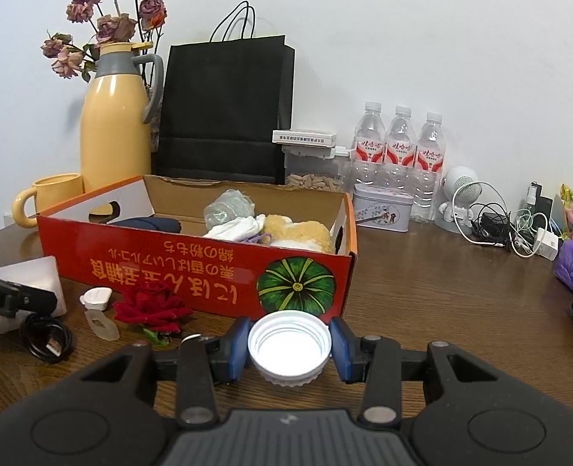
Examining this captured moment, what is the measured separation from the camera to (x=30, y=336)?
0.172m

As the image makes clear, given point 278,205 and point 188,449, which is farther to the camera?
point 278,205

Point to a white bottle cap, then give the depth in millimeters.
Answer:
[288, 348], 118 millimeters

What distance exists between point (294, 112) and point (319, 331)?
592 mm

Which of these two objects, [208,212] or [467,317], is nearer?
[467,317]

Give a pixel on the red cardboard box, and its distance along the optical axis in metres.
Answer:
(189, 270), 0.243 metres

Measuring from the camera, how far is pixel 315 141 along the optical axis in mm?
486

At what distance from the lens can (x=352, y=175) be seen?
0.581m

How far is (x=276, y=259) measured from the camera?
226 mm

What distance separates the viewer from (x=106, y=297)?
0.788 feet

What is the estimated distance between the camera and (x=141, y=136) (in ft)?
1.617

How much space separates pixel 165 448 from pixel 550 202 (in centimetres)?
76.9

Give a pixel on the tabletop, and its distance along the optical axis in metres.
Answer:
(457, 304), 0.299 metres

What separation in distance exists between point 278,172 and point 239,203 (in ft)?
0.576

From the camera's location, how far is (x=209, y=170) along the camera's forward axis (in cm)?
58.7

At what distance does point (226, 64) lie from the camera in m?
0.525

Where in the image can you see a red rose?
(149, 310)

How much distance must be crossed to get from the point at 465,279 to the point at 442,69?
1.497 feet

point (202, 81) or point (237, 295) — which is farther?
point (202, 81)

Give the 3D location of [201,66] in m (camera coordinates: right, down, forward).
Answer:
(-0.168, -0.330, 0.538)

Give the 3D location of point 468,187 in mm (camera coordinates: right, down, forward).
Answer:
(358, -95, 534)
